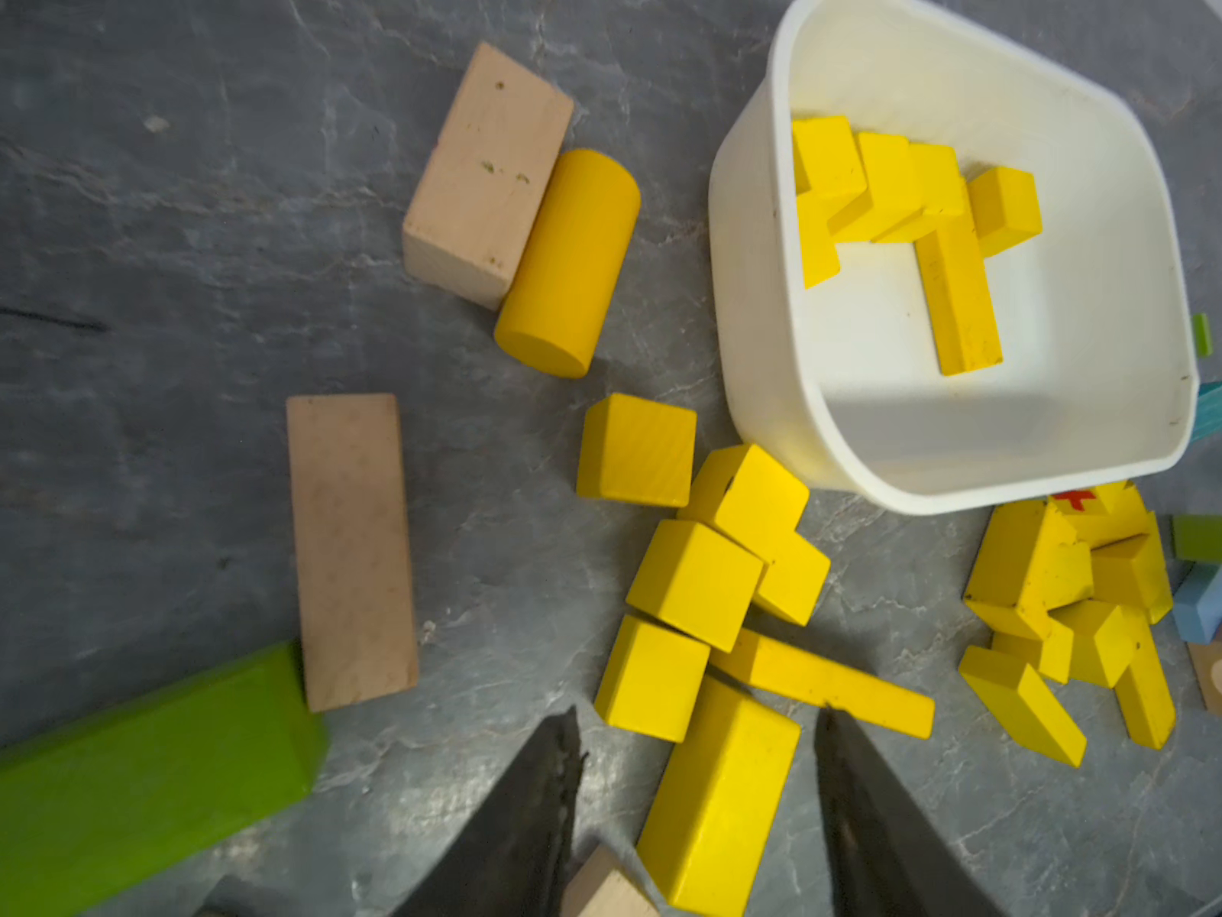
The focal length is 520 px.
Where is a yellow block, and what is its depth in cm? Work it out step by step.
Location: (707, 826)
Edges: (660, 781), (774, 818)
Size in the image = sqrt((774 - 660)^2 + (818 - 781)^2) = 120 px
Physical size ≈ 3.8 cm
Depth = focal length * physical size / size in the image = 520 * 3.8 / 120 = 16.5 cm
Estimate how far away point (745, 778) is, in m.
0.164
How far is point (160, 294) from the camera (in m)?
0.132
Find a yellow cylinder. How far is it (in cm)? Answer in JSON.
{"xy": [554, 307], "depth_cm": 15.0}
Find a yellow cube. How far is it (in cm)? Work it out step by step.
Location: (657, 660)
Edges: (607, 665), (696, 696)
Size in the image = sqrt((696 - 607)^2 + (696 - 665)^2) = 94 px
Physical size ≈ 3.1 cm
Depth = focal length * physical size / size in the image = 520 * 3.1 / 94 = 17.1 cm
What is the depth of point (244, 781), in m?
0.110
